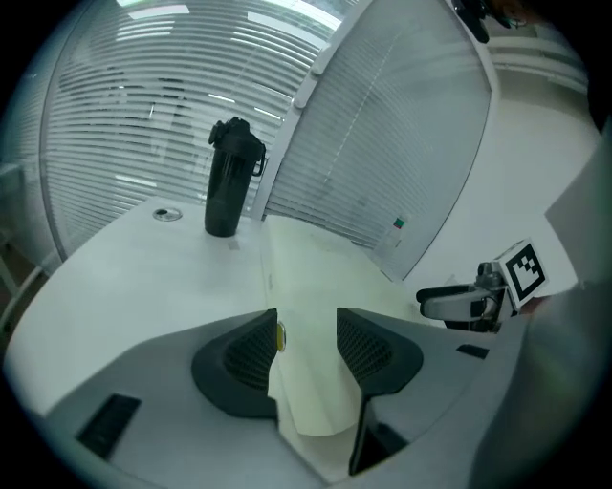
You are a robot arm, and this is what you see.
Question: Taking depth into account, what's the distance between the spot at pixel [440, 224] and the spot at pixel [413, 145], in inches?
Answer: 26.7 inches

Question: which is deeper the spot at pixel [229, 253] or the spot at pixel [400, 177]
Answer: the spot at pixel [400, 177]

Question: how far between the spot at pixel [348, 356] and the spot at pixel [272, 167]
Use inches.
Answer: 15.9 inches

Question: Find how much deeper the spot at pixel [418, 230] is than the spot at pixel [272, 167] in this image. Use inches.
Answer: 15.2 inches

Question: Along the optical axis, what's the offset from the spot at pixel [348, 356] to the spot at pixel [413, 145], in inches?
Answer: 14.3 inches

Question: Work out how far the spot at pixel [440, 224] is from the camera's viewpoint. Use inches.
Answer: 31.5 inches

